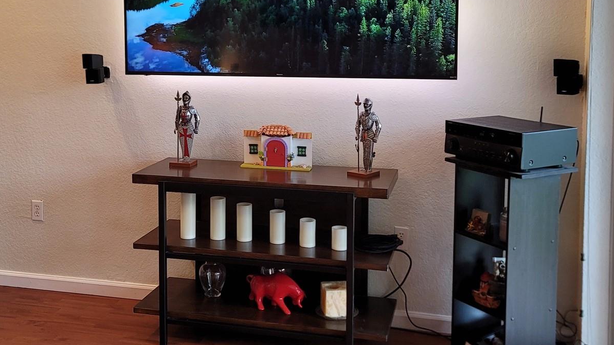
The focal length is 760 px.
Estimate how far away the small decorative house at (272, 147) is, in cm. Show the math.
Edge pixels: (243, 146), (311, 148)
True size ~ 32.7 cm
Apparent size = sqrt((311 - 243)**2 + (148 - 146)**2) = 68 px
Distance = focal length * true size / apparent size = 760 * 32.7 / 68 = 365.5 cm
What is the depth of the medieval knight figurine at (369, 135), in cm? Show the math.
Edge pixels: (367, 97), (367, 173)
True size ~ 34.7 cm
Apparent size = 173 - 97 = 76 px
Distance = focal length * true size / apparent size = 760 * 34.7 / 76 = 347.0 cm
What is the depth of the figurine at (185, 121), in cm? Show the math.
Edge pixels: (187, 91), (187, 160)
True size ~ 34.0 cm
Apparent size = 160 - 91 = 69 px
Distance = focal length * true size / apparent size = 760 * 34.0 / 69 = 374.5 cm
